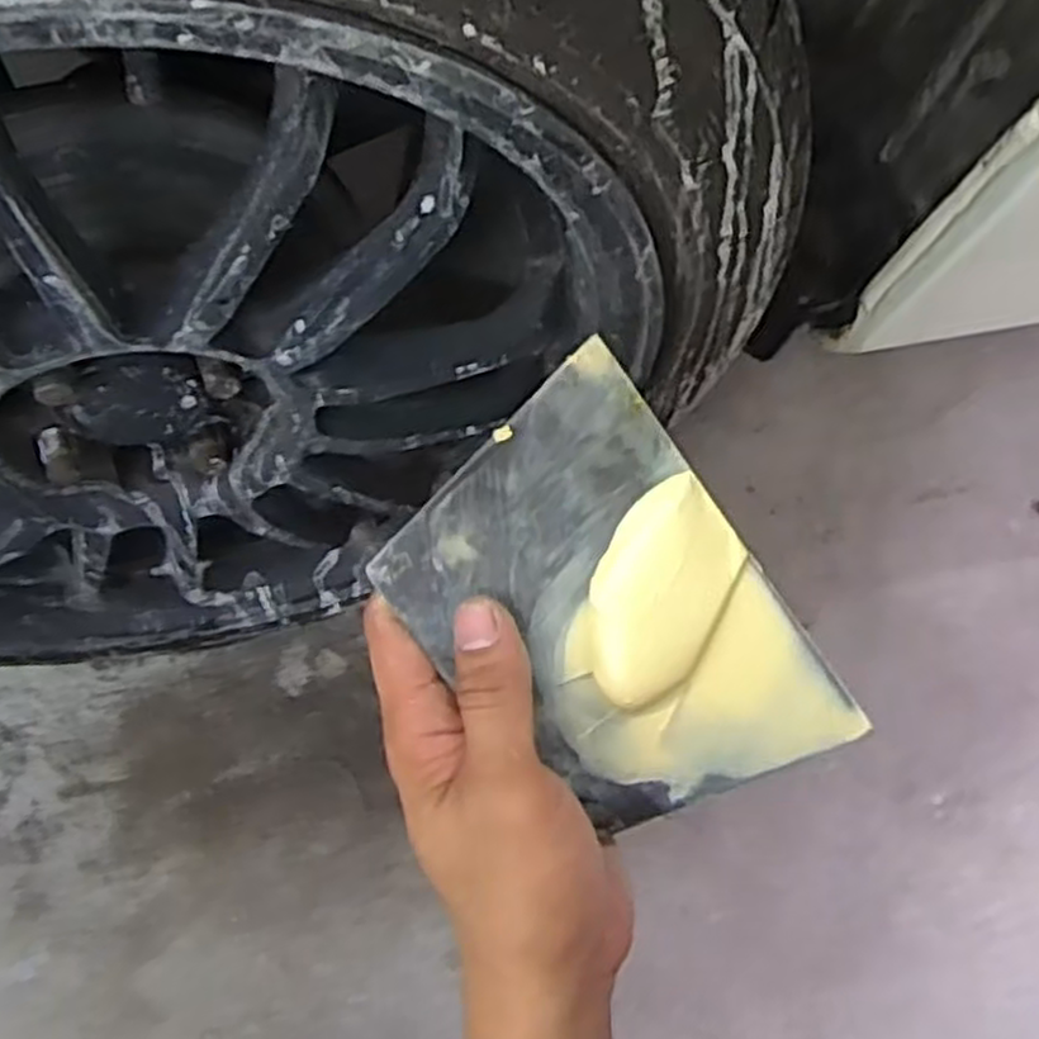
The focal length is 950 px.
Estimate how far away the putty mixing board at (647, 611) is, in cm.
29.3
